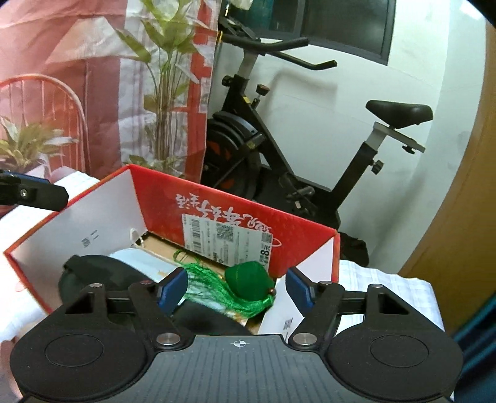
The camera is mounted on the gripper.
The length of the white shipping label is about 13 centimetres.
